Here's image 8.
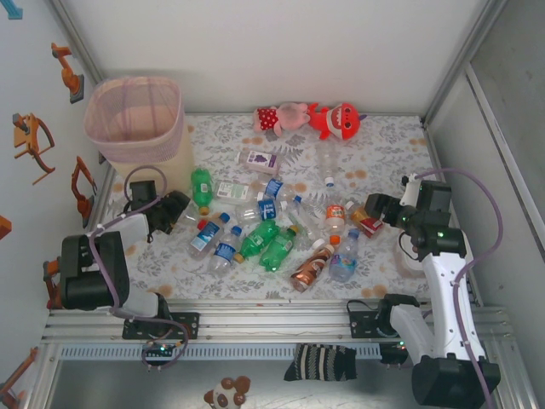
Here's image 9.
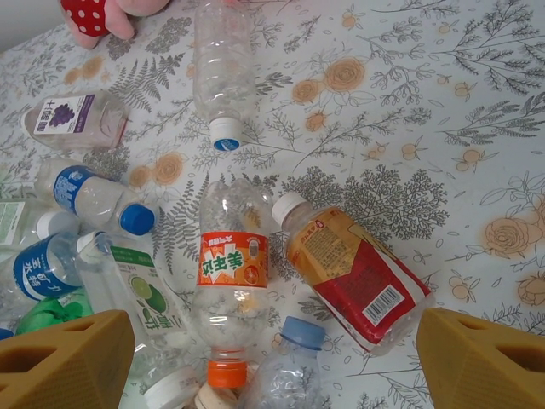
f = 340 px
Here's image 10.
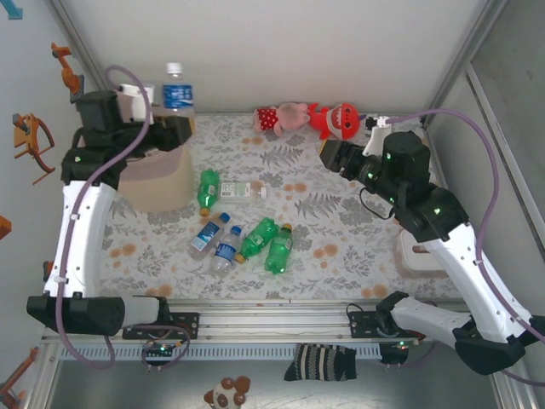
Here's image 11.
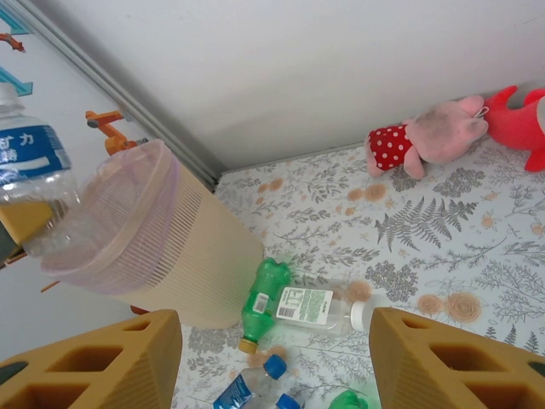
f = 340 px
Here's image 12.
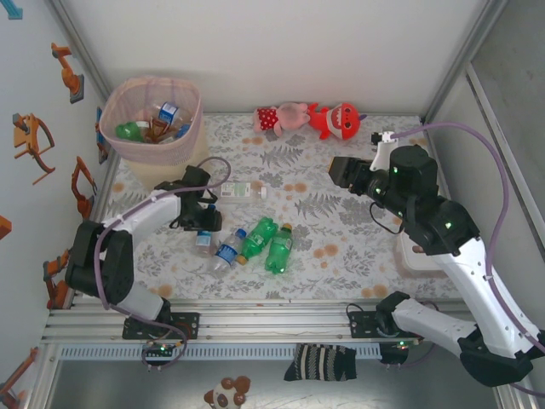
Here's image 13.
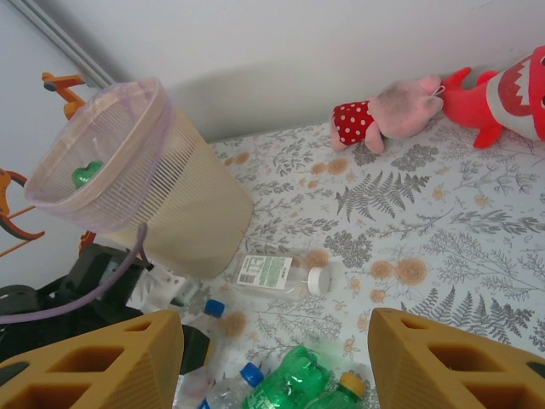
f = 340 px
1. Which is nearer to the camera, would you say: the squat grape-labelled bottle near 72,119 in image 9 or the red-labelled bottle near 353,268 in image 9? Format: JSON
{"answer": "red-labelled bottle"}
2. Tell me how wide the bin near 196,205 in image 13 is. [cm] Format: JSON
{"answer_cm": 22.1}
